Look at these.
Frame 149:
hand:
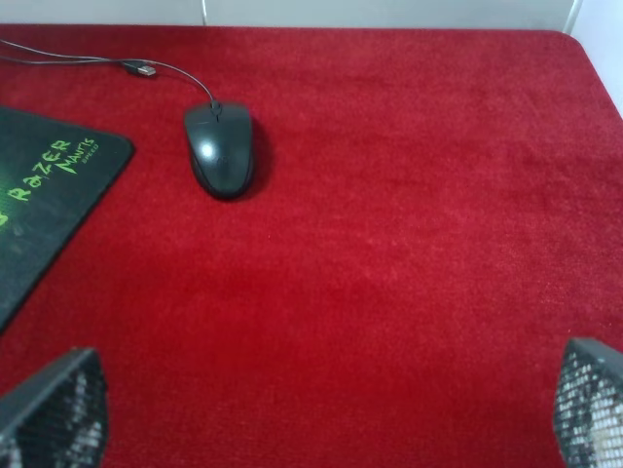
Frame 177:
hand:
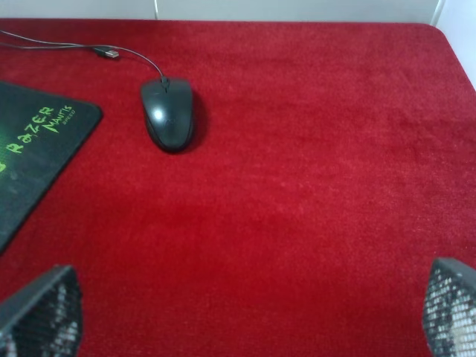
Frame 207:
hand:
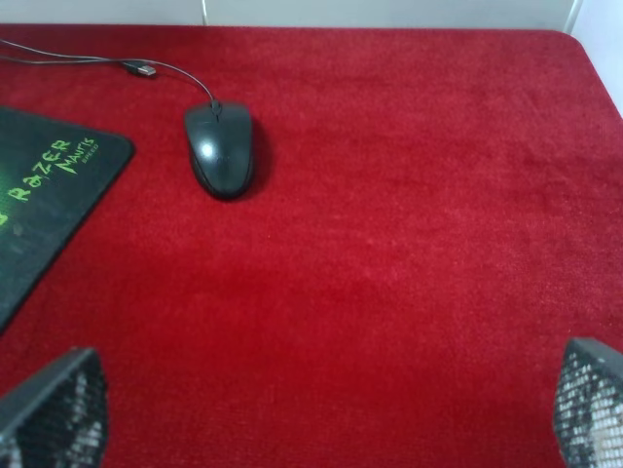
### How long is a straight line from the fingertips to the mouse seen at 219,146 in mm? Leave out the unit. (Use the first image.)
377

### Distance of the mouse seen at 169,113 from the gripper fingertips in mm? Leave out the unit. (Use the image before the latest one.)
376

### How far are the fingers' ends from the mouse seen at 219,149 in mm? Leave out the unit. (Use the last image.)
375

